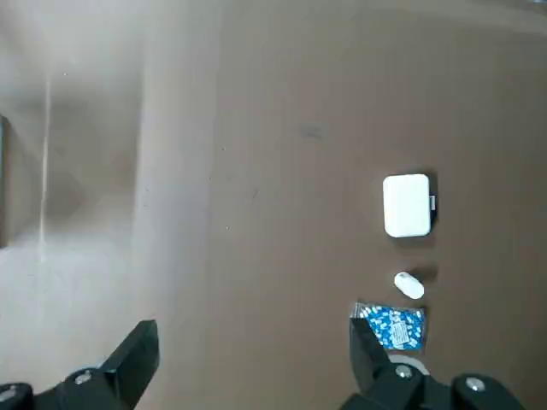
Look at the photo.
the surface at (261, 55) depth: 57.4 cm
depth of the surface at (489, 235): 61.8 cm
sensor-to-surface at (205, 213) distance: 60.0 cm
camera depth of the surface at (199, 313): 62.0 cm
the surface at (244, 72) distance from viewpoint: 57.6 cm
estimated depth of the surface at (495, 22): 58.0 cm
